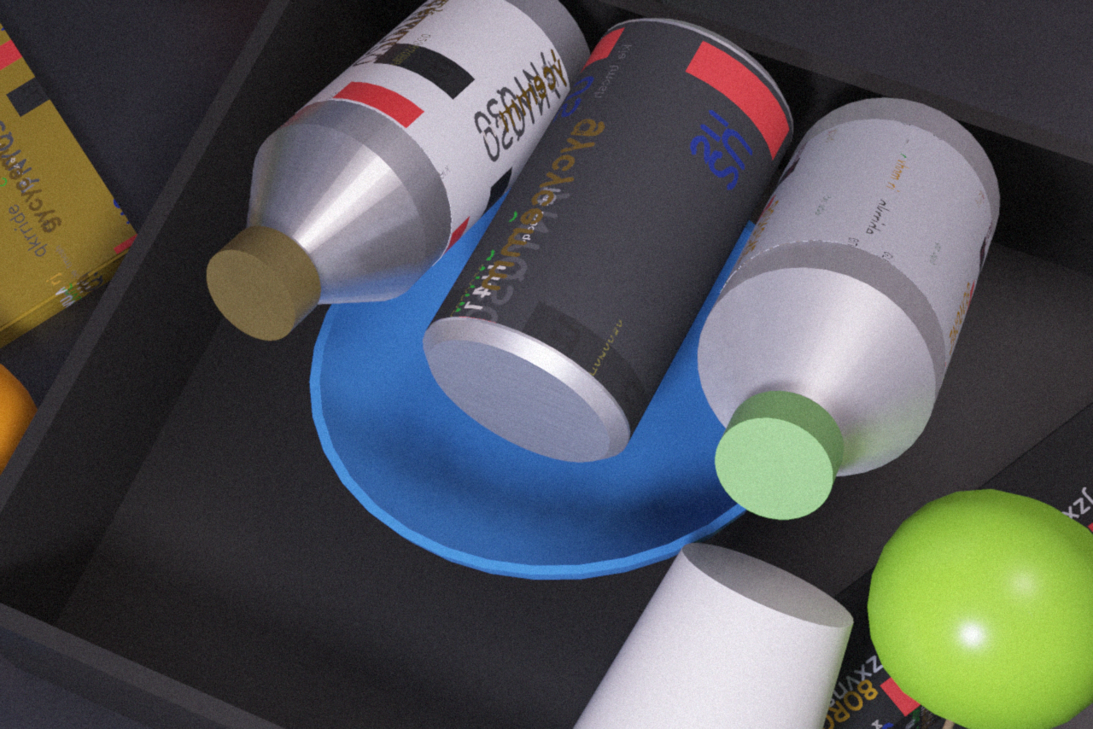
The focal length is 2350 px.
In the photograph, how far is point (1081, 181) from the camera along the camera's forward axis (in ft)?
2.323

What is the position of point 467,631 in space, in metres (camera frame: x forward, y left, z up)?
(0.738, 0.025, -0.084)

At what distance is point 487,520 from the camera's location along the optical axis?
0.706 meters

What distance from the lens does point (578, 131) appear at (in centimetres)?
67.8

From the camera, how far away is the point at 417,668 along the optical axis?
735 millimetres

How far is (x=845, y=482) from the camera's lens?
2.435 feet

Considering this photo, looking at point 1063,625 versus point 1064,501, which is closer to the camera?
point 1063,625

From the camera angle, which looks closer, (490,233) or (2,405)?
(490,233)

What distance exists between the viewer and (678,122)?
0.675m

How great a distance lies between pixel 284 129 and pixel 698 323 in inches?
5.87

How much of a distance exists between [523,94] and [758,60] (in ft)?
0.250

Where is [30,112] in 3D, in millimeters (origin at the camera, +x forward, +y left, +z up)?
(826, 182, 89)

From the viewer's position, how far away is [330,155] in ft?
2.181

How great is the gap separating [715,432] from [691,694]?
0.117 metres

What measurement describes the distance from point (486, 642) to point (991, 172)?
212mm

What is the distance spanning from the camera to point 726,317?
61.4 cm

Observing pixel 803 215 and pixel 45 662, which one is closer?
pixel 803 215
